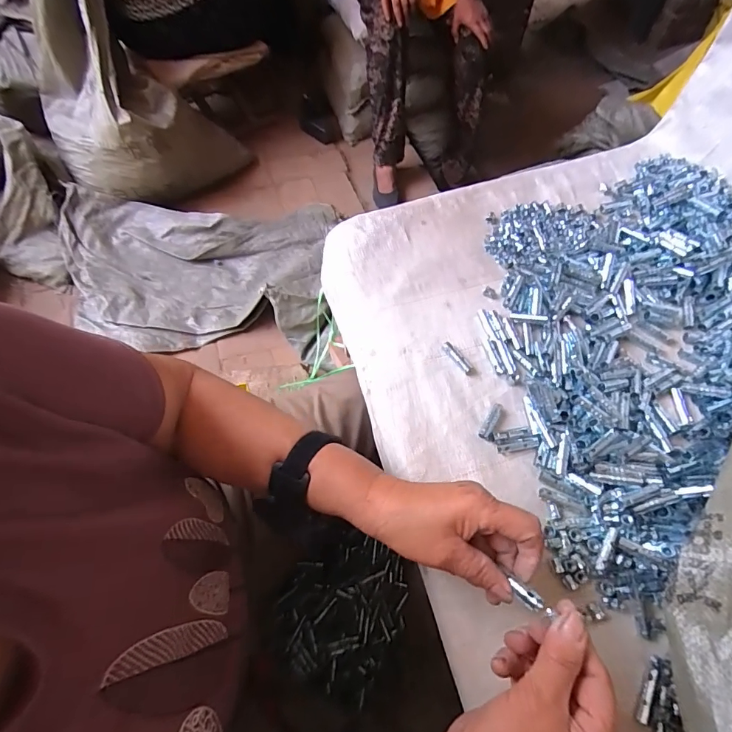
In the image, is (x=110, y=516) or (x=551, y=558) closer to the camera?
(x=110, y=516)

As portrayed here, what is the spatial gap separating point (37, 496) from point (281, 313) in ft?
2.423

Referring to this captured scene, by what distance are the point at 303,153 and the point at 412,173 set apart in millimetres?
361

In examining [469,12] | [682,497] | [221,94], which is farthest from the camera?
[221,94]

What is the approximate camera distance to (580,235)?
0.555m

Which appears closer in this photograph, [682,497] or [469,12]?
[682,497]

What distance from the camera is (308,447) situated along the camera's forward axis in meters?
0.372

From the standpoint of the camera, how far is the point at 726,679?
1.000ft

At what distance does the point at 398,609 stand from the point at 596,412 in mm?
426

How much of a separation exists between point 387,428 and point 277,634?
0.369 metres

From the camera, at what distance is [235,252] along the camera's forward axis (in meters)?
1.112

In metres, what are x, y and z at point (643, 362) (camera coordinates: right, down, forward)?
(0.311, -0.004, 0.490)

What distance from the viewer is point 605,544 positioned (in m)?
0.393

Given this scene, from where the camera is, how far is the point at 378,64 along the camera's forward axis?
1.070 metres

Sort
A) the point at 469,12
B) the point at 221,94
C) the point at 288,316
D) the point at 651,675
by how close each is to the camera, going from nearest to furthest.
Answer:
the point at 651,675
the point at 288,316
the point at 469,12
the point at 221,94

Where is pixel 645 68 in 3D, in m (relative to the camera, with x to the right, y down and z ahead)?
(1.164, -1.238, 1.823)

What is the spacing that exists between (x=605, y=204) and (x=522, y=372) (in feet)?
0.931

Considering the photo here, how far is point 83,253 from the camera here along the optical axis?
1.011m

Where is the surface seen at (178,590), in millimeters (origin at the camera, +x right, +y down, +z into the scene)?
(-138, 166, 324)

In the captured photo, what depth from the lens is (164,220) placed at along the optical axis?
1.074m

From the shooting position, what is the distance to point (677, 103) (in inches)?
23.01

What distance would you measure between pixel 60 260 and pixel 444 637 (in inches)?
43.91

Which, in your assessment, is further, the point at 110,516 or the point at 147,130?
the point at 147,130
